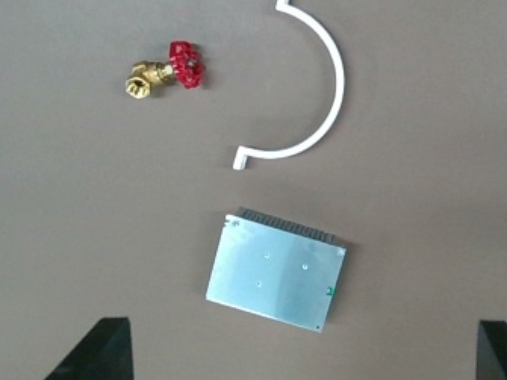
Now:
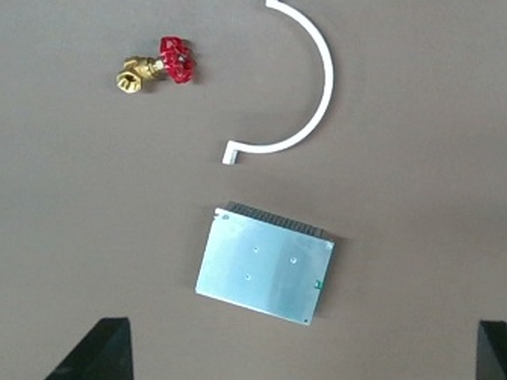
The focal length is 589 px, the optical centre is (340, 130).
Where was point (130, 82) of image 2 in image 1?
[139, 87]
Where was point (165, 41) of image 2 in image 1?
[174, 46]
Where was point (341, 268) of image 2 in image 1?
[353, 275]
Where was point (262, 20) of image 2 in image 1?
[272, 24]
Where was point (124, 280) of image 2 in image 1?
[134, 287]
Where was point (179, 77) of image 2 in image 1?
[188, 82]
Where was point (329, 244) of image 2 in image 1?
[340, 250]
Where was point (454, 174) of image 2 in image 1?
[467, 179]
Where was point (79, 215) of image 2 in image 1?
[87, 221]
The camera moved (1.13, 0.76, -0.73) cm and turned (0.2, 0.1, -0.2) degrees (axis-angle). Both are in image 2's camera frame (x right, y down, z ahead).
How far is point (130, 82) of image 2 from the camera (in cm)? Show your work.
In image 1: (139, 87)
Lens distortion: small
Without the rotation = (139, 87) rotated by (-0.2, -0.1, 0.2) degrees = (138, 88)
Shift in x = 138 - 130 = 8 px, too small to triangulate
Depth by eye: about 61.8 cm
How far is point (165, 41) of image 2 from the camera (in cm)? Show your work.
In image 1: (174, 46)
Lens distortion: small
Without the rotation = (174, 46) rotated by (-0.2, -0.1, 0.2) degrees = (173, 47)
Shift in x = 173 - 165 = 8 px, too small to triangulate
Depth by eye: about 60.2 cm
